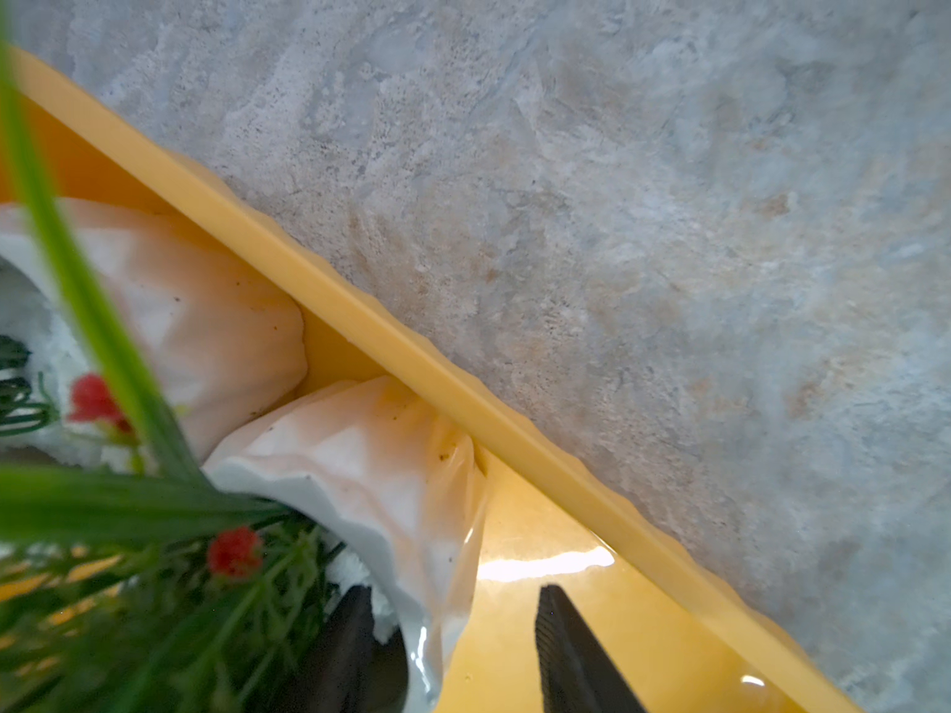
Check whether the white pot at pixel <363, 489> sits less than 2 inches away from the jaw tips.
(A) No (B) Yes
B
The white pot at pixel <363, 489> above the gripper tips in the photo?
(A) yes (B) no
A
